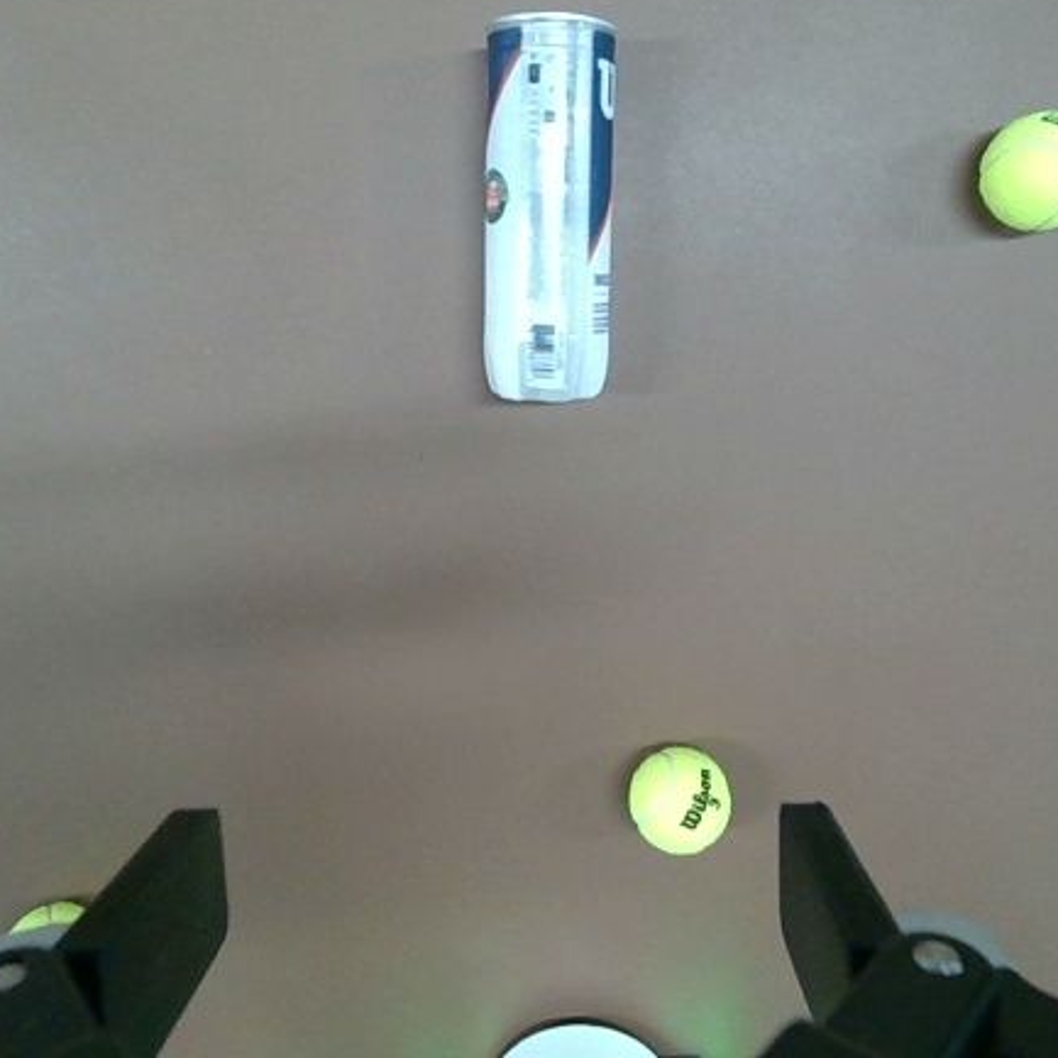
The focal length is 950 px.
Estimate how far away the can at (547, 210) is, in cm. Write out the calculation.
True size ~ 20.9 cm
Edges: (544, 401), (552, 13)
Apparent size = sqrt((552 - 544)**2 + (401 - 13)**2) = 388 px
Distance from the camera = focal length * true size / apparent size = 950 * 20.9 / 388 = 51.2 cm
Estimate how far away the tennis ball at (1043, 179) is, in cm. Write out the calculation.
True size ~ 6.5 cm
Edges: (1043, 113), (1043, 230)
Apparent size = 230 - 113 = 117 px
Distance from the camera = focal length * true size / apparent size = 950 * 6.5 / 117 = 52.8 cm
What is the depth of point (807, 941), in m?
0.139
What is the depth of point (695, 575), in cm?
63.9
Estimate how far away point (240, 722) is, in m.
0.669
